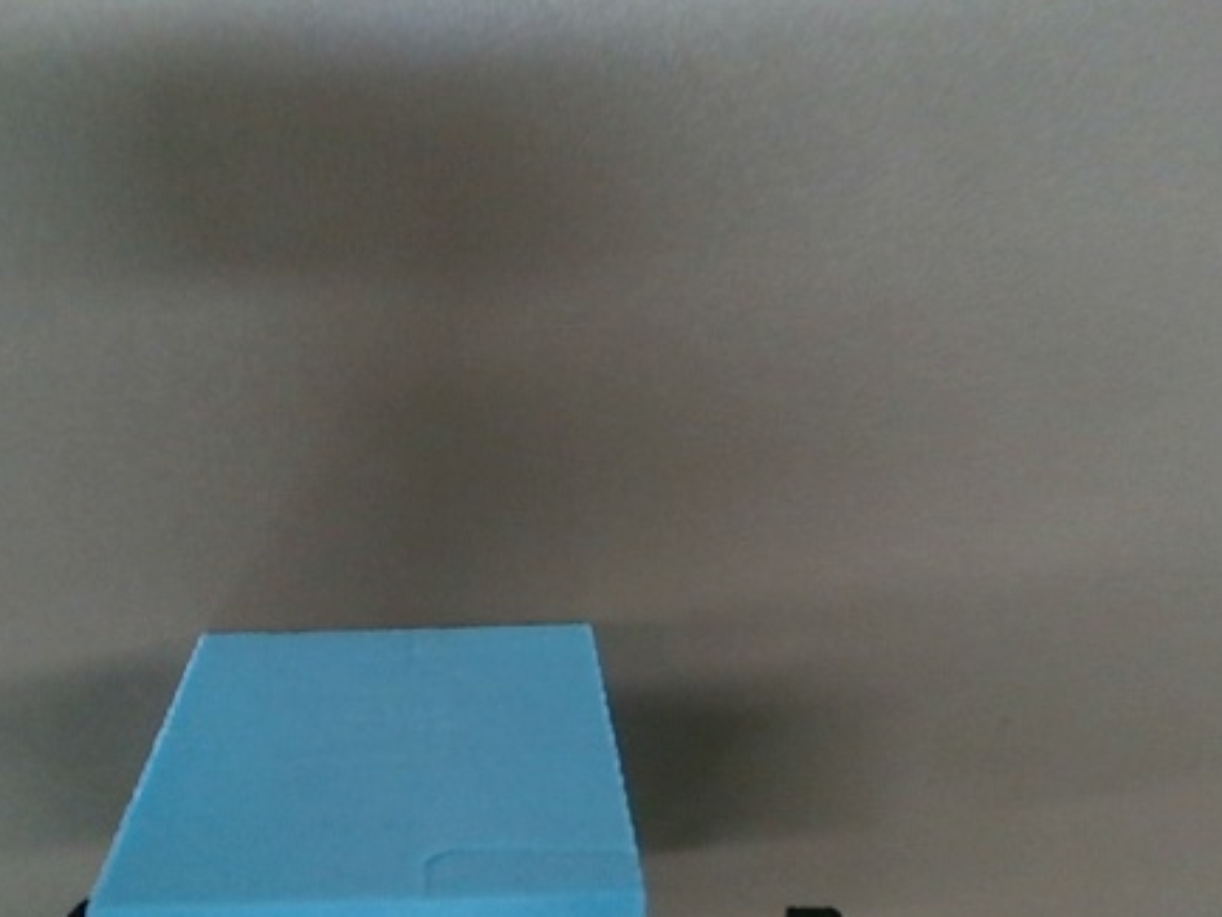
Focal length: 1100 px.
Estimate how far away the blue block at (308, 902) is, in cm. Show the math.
Actual size ≈ 6.0 cm
Edge pixels: (91, 902), (642, 902)
Apparent size = 642 − 91 = 551 px
Distance = focal length × actual size ÷ apparent size = 1100 × 6.0 ÷ 551 = 12.0 cm
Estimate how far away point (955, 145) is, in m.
0.146
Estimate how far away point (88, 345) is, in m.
0.151
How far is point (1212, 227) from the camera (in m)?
0.153
